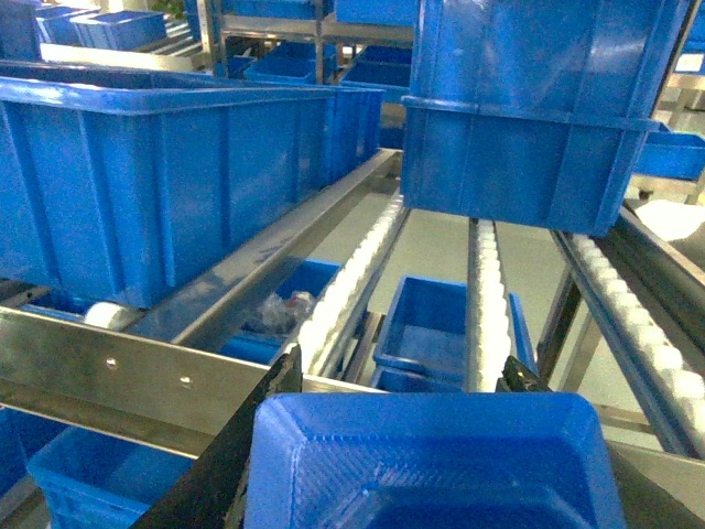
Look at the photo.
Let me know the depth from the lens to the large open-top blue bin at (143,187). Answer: 331 millimetres
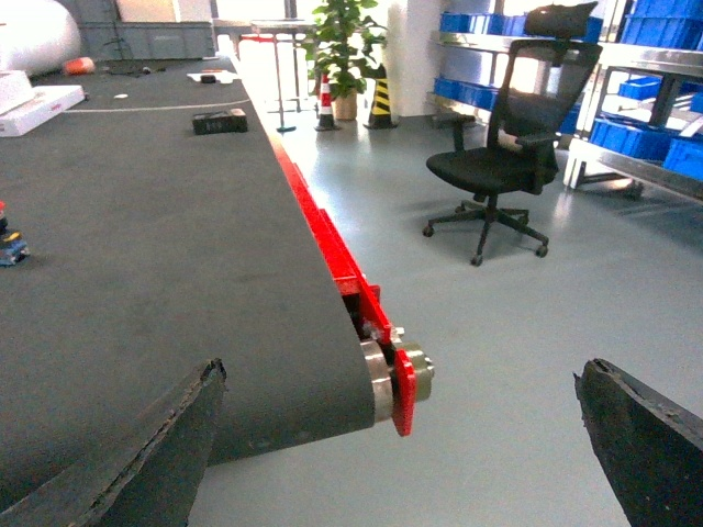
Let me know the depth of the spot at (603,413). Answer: 91 millimetres
